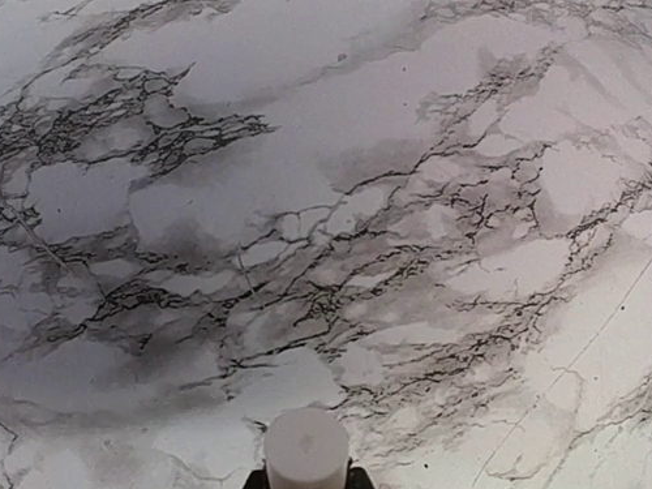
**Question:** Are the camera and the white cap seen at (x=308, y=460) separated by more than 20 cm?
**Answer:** nope

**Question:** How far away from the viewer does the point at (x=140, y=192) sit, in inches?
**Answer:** roughly 7.5 in

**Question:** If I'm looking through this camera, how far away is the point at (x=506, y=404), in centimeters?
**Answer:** roughly 18.7 cm

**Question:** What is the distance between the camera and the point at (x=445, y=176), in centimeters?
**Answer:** roughly 20.9 cm

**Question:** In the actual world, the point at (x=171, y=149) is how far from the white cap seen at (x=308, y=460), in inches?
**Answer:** roughly 6.6 in

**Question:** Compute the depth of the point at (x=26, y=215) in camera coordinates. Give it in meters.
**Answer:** roughly 0.180 m

